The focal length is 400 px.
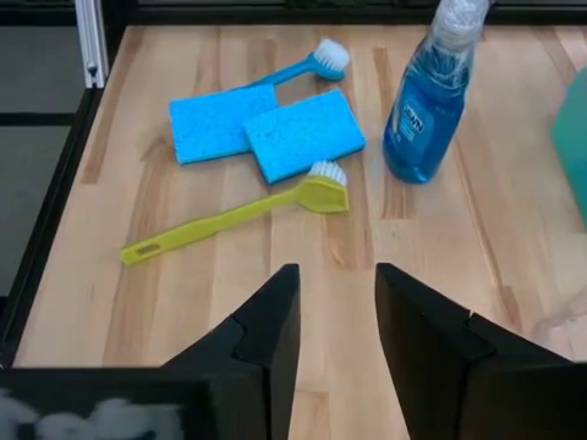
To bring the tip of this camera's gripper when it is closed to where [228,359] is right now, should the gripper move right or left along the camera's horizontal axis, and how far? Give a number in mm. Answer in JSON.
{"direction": "left", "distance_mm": 25}

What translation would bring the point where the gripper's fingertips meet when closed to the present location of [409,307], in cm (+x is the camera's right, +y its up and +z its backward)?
(1.1, -0.1, 2.3)

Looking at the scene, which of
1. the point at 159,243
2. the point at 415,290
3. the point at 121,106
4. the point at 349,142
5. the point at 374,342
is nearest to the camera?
the point at 415,290

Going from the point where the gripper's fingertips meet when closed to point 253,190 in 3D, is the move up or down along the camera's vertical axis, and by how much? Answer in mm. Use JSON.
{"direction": "up", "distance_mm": 46}

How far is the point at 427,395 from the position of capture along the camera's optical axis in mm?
78

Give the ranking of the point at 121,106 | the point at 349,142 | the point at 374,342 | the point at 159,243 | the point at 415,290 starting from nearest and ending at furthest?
1. the point at 415,290
2. the point at 374,342
3. the point at 159,243
4. the point at 349,142
5. the point at 121,106

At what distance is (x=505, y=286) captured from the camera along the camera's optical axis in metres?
0.318

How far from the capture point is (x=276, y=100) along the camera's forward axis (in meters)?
0.428

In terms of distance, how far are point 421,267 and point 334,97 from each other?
7.22 inches

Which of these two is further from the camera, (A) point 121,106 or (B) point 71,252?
(A) point 121,106

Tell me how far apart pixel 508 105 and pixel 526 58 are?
0.091 m

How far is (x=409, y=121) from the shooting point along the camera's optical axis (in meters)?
0.325

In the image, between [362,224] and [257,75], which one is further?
[257,75]

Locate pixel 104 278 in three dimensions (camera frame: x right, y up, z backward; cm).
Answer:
(-15.3, -4.7, -32.8)

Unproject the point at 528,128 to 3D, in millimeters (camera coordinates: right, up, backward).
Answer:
(246, 95, -403)

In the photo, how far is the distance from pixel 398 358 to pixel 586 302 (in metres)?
0.303

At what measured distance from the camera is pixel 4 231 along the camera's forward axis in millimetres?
1310

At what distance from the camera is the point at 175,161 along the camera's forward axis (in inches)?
15.29

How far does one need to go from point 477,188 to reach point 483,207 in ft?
0.067

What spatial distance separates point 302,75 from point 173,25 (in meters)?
0.187

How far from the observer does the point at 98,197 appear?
0.369 m

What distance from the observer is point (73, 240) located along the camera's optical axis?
0.347m

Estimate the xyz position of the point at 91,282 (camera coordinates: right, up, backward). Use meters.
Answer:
(-0.163, -0.051, -0.327)

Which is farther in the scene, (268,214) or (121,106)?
(121,106)

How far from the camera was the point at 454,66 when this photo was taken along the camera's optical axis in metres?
0.269

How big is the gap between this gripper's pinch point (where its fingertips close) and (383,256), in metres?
0.234

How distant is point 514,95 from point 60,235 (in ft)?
1.564
